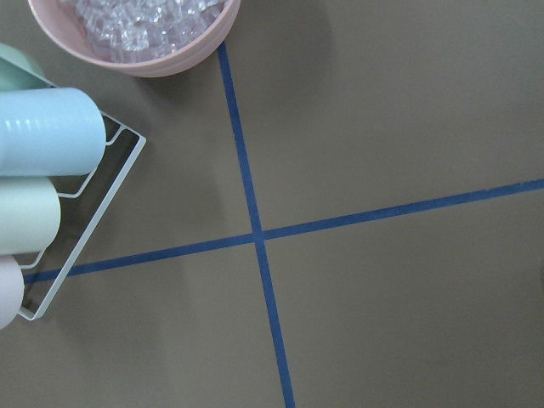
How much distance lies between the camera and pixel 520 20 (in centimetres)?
36.7

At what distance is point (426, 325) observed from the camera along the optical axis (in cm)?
37.1

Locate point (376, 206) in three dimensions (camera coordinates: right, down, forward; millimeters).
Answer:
(98, 1, 371)

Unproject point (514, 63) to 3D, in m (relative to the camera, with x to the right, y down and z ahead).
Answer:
(0.226, -0.133, 0.367)

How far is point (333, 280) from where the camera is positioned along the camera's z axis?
372 millimetres

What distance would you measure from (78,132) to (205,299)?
0.186 m

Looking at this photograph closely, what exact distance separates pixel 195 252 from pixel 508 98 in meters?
0.327

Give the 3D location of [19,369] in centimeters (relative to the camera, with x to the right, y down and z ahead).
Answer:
(-24.5, 15.8, 38.0)

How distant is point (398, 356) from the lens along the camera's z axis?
372 millimetres

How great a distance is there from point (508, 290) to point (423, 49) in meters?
0.239

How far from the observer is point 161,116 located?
1.229ft

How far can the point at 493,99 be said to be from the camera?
0.368 metres

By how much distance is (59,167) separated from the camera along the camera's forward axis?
282mm

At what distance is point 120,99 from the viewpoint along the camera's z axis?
376 millimetres

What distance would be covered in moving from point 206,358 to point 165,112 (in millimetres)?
236

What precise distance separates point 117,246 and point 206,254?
0.086 metres

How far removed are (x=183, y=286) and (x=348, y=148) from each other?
0.203 m

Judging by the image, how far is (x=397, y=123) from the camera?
1.213 feet
